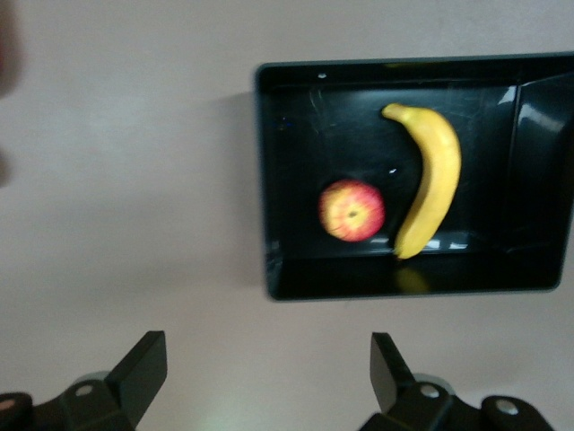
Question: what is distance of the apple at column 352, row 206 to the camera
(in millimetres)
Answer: 383

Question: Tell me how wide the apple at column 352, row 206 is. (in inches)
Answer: 2.9

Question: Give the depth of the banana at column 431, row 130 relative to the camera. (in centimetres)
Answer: 39.1

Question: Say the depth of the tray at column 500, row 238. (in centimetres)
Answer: 45.4

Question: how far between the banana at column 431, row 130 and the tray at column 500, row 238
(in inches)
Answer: 7.2

